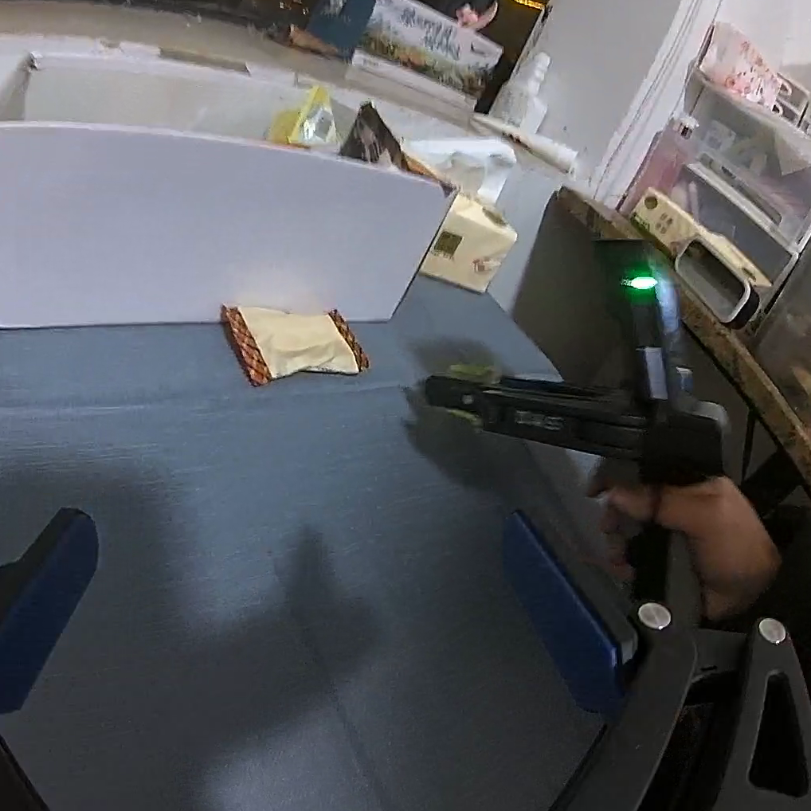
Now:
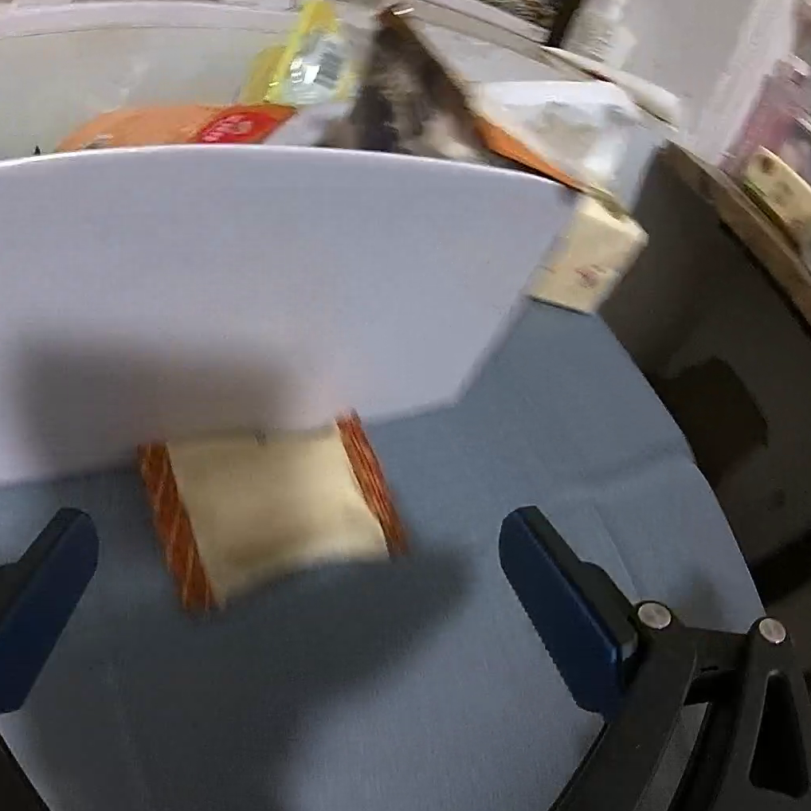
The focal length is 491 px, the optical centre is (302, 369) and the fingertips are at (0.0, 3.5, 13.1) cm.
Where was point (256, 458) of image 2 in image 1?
[286, 318]
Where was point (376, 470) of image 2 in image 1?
[350, 335]
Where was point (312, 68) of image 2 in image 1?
[313, 125]
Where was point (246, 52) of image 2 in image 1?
[270, 110]
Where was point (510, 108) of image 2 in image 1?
[430, 155]
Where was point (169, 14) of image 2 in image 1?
[221, 79]
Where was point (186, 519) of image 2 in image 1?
[251, 338]
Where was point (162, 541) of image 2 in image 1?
[238, 347]
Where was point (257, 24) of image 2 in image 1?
[278, 94]
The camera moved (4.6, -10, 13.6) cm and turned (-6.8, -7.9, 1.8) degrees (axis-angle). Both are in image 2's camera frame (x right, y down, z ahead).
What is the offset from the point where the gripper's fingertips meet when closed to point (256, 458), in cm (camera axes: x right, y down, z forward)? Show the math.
Same point in image 1: (286, 318)
Lens distortion: small
With the camera's turn undone = (286, 318) rotated by (6.8, 7.9, -1.8) degrees = (352, 257)
Disparity in y = 257 - 458 = -201 px
Pixels from centre = 257 - 369 = -112 px
Depth = (focal length * move down - pixels from centre * move ahead) / disparity = (491 * (-10) - (-112) * 13.6) / (-201) = (-4910 - (-1523.2)) / (-201) = -3386.8 / (-201) = 16.8 cm
Right of the camera = (x - centre x) * depth / focal length = (256 - 302) * 16.8 / 491 = -1.6 cm
Down from the camera = (y - centre y) * depth / focal length = (458 - 369) * 16.8 / 491 = 3.0 cm
Offset = (right, down, depth) - fingertips = (-1.6, 3.0, 16.8) - (0.0, 3.5, 13.1) = (-1.6, -0.5, 3.7) cm
Between the fingers? no
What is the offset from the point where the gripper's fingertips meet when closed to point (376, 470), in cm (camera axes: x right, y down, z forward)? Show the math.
Same point in image 1: (350, 335)
Lens distortion: small
With the camera's turn undone = (350, 335) rotated by (6.8, 7.9, -1.8) degrees = (419, 271)
Disparity in y = 271 - 470 = -199 px
Pixels from centre = 271 - 369 = -98 px
Depth = (focal length * move down - pixels from centre * move ahead) / disparity = (491 * (-10) - (-98) * 13.6) / (-199) = (-4910 - (-1332.8)) / (-199) = -3577.2 / (-199) = 18.0 cm
Right of the camera = (x - centre x) * depth / focal length = (376 - 302) * 18.0 / 491 = 2.7 cm
Down from the camera = (y - centre y) * depth / focal length = (470 - 369) * 18.0 / 491 = 3.7 cm
Offset = (right, down, depth) - fingertips = (2.7, 3.7, 18.0) - (0.0, 3.5, 13.1) = (2.7, 0.2, 4.9) cm
Between the fingers? no
